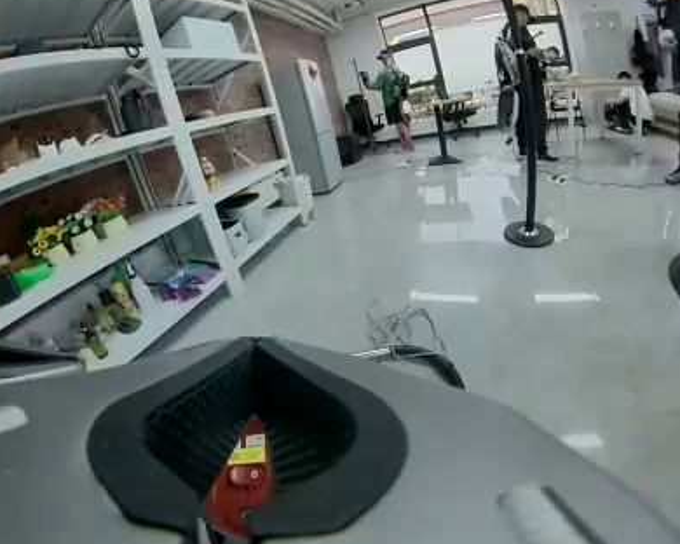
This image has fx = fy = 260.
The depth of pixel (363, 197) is 2.460 m.
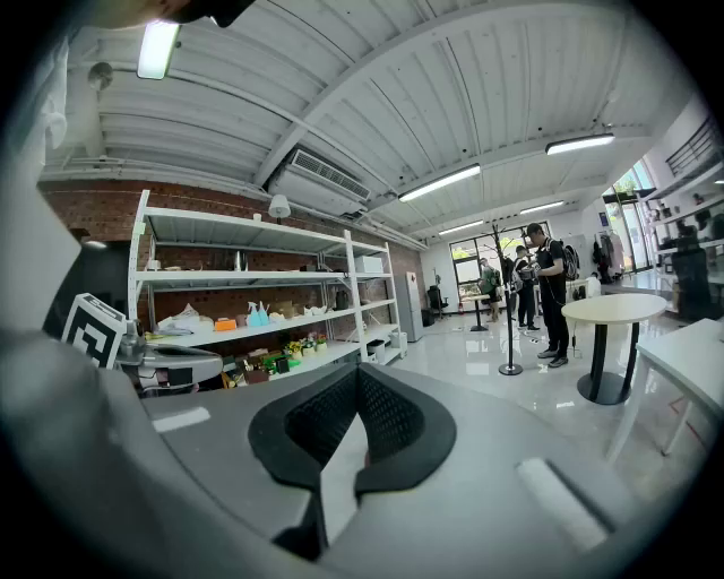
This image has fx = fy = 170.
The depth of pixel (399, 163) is 1.981 m.
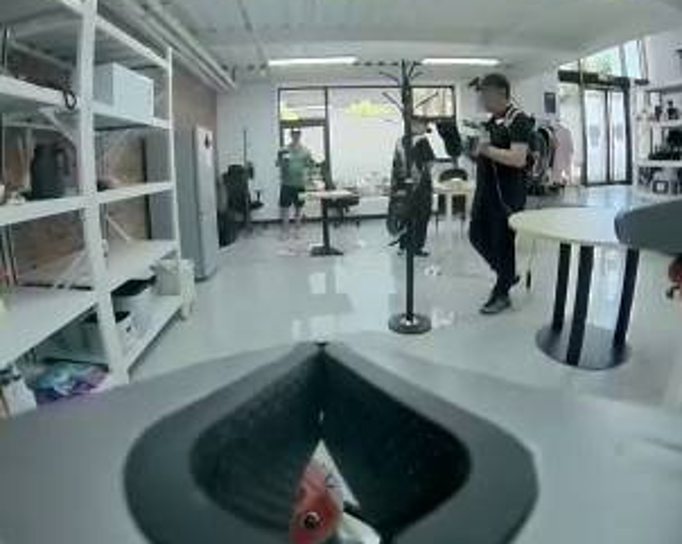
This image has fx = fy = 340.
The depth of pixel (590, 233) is 1.329 m.
